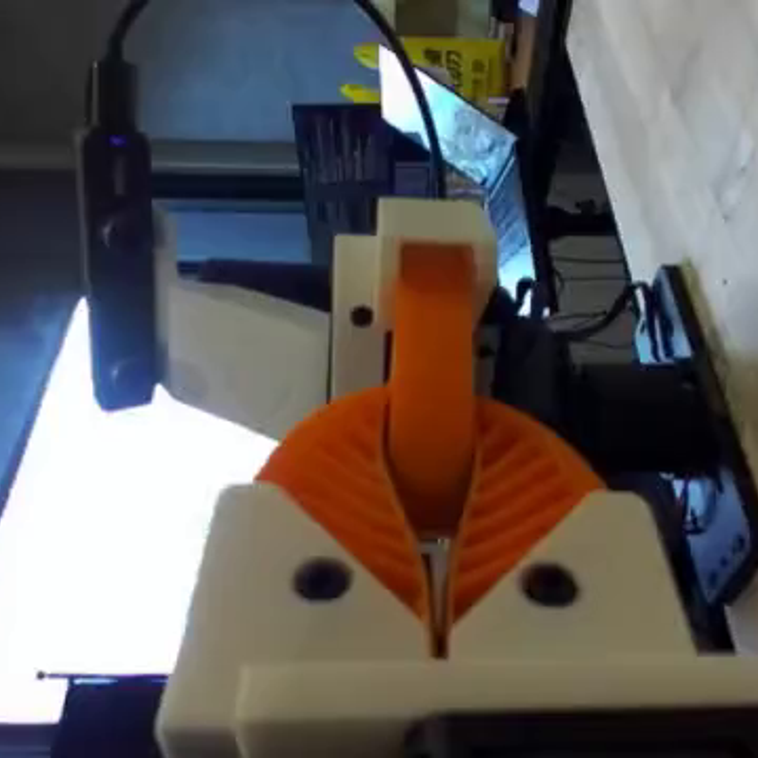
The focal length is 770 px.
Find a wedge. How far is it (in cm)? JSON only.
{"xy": [436, 335], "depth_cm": 15.9}
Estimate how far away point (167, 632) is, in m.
2.321
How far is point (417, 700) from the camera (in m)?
0.087
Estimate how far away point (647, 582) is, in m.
0.113
